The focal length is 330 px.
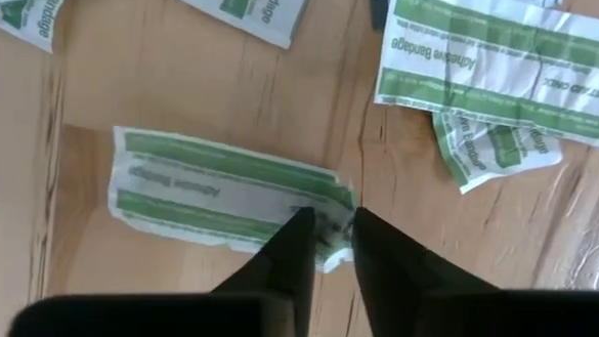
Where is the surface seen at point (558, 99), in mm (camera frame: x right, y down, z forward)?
(68, -18, 85)

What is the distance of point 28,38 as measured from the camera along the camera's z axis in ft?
0.268

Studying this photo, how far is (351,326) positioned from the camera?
4.01 inches

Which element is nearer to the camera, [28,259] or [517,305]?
[517,305]

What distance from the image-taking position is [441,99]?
8.5 centimetres

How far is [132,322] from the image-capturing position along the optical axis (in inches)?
1.40

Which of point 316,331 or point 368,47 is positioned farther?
point 316,331

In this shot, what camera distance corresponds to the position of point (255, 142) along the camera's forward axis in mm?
89

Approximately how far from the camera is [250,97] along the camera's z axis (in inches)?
3.34

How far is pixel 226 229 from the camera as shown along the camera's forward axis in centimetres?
9.6

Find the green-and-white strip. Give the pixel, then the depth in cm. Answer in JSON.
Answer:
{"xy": [332, 213], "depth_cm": 9.5}

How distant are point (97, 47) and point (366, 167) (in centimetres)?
7.5

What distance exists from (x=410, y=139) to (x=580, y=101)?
4.6 cm

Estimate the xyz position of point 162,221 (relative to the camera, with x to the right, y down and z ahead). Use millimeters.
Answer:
(-39, 15, 95)

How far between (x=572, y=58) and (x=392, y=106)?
0.154 ft

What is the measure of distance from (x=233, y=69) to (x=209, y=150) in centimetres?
2.2

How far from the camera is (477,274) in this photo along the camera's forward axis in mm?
98

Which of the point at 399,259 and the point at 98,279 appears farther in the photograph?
the point at 98,279
